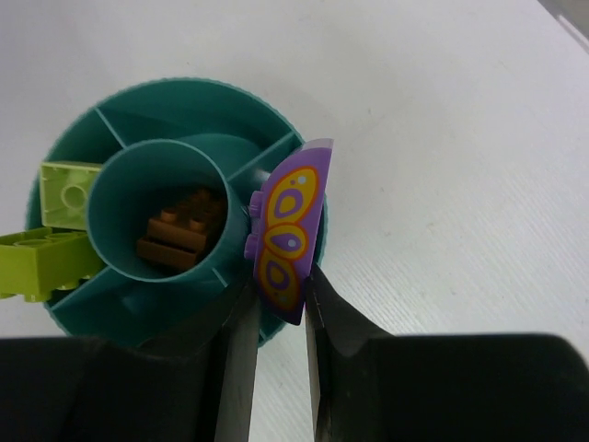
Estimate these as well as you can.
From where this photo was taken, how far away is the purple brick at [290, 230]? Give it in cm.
11.9 centimeters
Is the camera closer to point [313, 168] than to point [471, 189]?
yep
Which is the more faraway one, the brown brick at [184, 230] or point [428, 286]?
point [428, 286]
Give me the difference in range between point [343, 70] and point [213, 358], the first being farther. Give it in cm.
21.9 centimeters
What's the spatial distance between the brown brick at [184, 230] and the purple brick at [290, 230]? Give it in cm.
8.2 centimeters
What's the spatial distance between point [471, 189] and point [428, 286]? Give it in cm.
8.2 centimeters
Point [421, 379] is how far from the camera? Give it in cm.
3.2 centimeters
